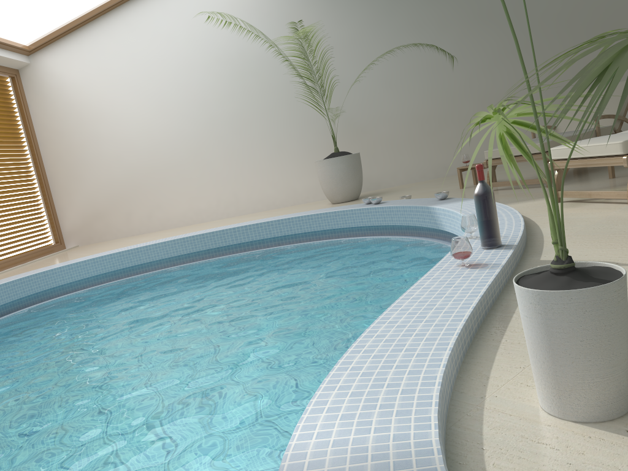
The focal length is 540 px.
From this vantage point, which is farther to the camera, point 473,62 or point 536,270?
point 473,62

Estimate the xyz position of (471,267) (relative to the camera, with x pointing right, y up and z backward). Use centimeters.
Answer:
(73, -15, -252)

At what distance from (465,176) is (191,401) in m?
6.32

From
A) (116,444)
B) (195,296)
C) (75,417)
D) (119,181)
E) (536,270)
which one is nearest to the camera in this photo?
(536,270)

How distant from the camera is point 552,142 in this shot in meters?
5.17

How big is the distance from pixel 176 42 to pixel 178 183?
2.21m

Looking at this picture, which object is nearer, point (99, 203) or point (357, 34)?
point (357, 34)

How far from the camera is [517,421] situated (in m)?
1.32

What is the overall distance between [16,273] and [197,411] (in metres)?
5.56

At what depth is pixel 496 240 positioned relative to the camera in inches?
109

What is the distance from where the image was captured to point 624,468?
1.08 metres

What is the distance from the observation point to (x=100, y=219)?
29.9 feet

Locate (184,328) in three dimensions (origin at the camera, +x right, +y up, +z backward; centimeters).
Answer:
(-89, -64, -373)

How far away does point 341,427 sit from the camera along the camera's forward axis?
1.29 metres

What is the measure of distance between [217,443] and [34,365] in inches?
82.8

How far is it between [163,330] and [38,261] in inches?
200

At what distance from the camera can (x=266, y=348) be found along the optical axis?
2.99 meters

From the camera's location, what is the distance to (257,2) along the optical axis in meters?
8.38

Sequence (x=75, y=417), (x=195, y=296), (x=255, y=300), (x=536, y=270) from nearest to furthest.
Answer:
(x=536, y=270)
(x=75, y=417)
(x=255, y=300)
(x=195, y=296)

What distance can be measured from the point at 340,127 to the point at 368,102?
0.59 metres

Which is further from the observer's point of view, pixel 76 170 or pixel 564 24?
pixel 76 170

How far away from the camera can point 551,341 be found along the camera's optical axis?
125cm

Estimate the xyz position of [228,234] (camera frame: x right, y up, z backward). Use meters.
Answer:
(-1.03, 0.01, -6.54)
